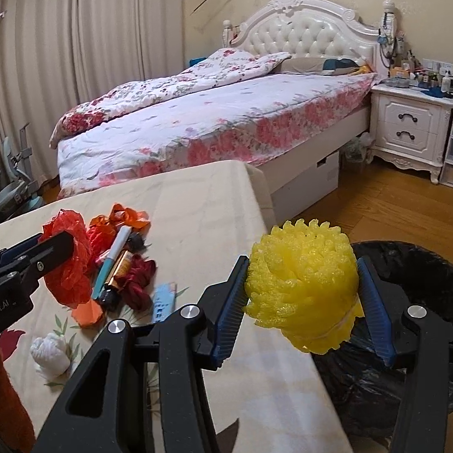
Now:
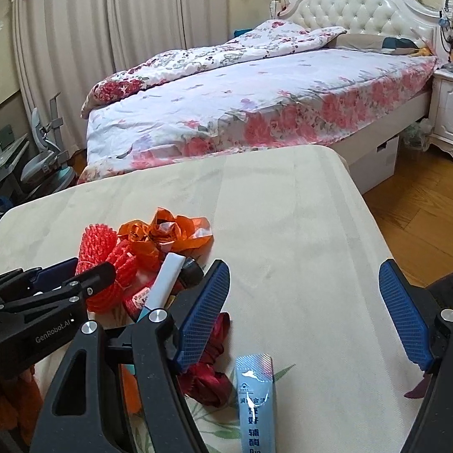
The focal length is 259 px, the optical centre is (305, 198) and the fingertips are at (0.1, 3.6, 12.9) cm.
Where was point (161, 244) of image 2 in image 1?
[116, 226]
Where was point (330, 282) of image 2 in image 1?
[218, 242]
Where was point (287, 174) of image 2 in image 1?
[205, 181]
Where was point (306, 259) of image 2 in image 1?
[206, 230]
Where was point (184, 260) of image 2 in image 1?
[130, 230]
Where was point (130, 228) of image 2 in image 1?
[97, 219]
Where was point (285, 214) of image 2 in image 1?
[199, 206]
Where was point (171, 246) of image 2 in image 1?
[122, 224]
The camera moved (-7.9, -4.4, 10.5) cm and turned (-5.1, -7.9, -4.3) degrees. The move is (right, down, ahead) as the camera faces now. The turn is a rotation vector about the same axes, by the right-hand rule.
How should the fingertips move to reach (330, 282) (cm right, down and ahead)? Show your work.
In image 1: (218, 242)
Lens distortion: too large to triangulate
Estimated depth ≈ 18.2 cm
Right of the camera ≈ 1.8 cm
Down from the camera ≈ 6.2 cm
From the fingertips = (right, down, depth) - fingertips = (1.8, 6.2, 18.2) - (0.1, 3.6, 12.9) = (1.7, 2.6, 5.3) cm
Would closing now pinch that exact spot? no
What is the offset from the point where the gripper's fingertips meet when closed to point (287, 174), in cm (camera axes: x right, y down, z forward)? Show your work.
In image 1: (205, 181)
Lens distortion: too large to triangulate
Estimated depth ≈ 29.6 cm
Right of the camera = (x - centre x) · depth / focal length = (287 - 305) · 29.6 / 259 = -2.1 cm
Down from the camera = (y - centre y) · depth / focal length = (174 - 198) · 29.6 / 259 = -2.7 cm
From the fingertips = (right, down, depth) - fingertips = (-2.1, -2.7, 29.6) - (0.1, 3.6, 12.9) = (-2.2, -6.3, 16.7) cm
Would closing now pinch that exact spot? no
